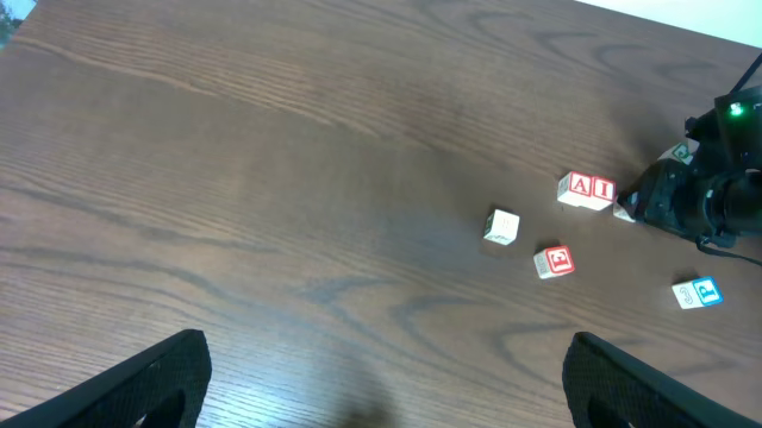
the cube located at (501, 231) distance (gripper tips) (cm) = 38.2
